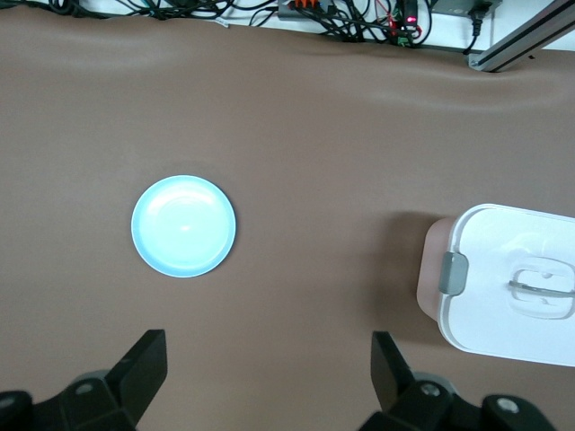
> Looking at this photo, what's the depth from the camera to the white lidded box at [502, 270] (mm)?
542mm.
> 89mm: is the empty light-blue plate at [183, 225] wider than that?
Yep.
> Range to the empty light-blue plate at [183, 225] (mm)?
644mm.
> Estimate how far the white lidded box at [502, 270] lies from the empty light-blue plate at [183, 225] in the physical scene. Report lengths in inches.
21.4in.
